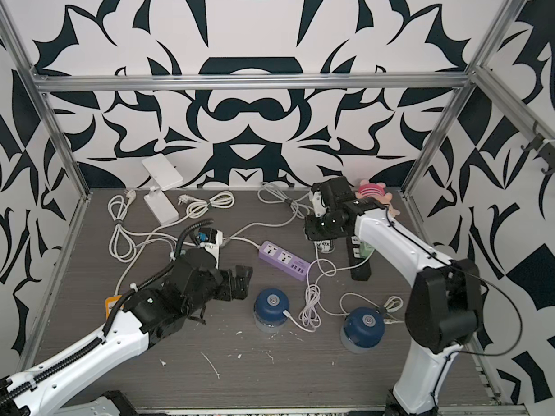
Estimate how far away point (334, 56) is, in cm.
90.5
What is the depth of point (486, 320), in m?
0.914
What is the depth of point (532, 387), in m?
0.767
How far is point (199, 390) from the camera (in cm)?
81.9
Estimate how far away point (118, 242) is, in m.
1.065
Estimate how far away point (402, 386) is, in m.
0.646
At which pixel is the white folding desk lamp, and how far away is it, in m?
(164, 177), 0.913 m
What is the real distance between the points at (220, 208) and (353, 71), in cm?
56.2
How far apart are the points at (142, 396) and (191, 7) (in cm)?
92.8
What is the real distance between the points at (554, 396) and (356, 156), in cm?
78.5
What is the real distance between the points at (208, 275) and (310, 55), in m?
0.675
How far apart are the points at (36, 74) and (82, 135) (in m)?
0.212
